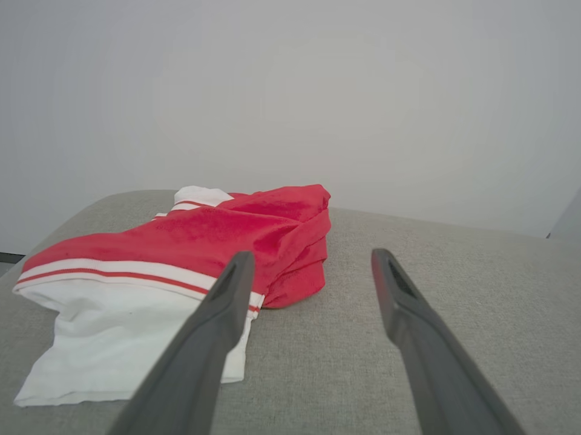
What depth would a depth sensor at the camera report for point (479, 275)? Reply in plain English. About 31.4 centimeters.
Who's closer to the camera, point (194, 195) or the garment at (172, 259)? Reply in plain English. The garment at (172, 259) is in front.
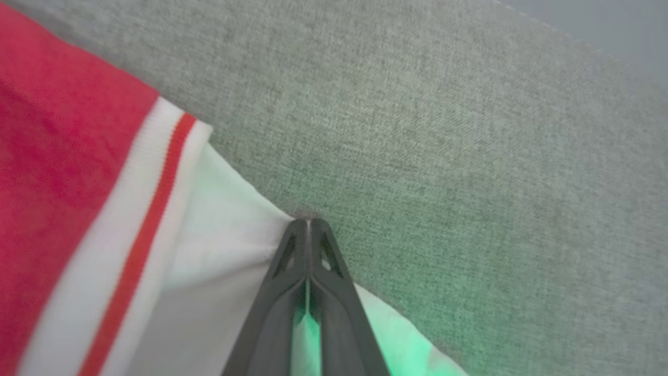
What depth would a depth sensor at the camera report for point (571, 73)? Reply in plain English. About 13.7 centimeters.
Who's closer to the camera, point (552, 50) or point (364, 219)? Reply in plain English. Point (364, 219) is in front.
